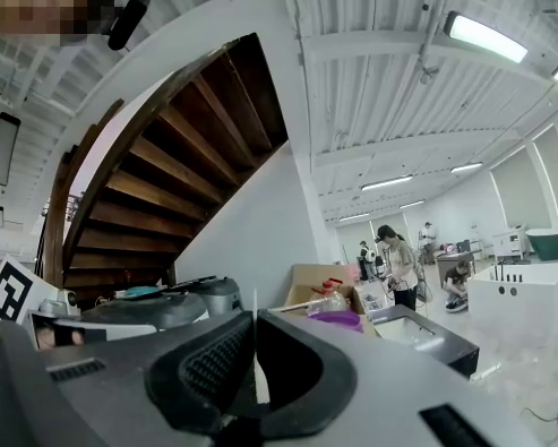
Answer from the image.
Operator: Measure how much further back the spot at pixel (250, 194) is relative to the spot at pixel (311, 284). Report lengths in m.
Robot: About 0.40 meters.
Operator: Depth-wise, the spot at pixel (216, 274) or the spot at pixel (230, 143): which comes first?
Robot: The spot at pixel (230, 143).
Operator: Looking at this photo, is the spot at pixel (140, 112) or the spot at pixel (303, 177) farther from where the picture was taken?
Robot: The spot at pixel (303, 177).
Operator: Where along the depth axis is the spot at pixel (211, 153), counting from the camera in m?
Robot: About 1.33 meters.
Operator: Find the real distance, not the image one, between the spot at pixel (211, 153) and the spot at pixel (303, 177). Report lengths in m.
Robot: About 1.16 meters.
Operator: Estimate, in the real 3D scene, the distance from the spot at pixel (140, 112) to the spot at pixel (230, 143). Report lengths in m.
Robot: About 0.77 meters.
